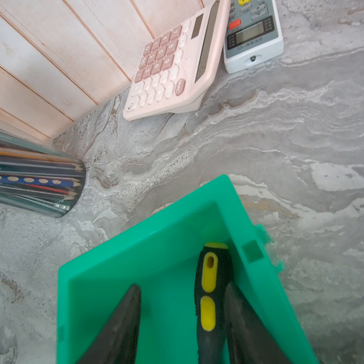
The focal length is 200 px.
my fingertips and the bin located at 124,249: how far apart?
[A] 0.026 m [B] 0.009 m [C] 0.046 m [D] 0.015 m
[C] 0.046 m
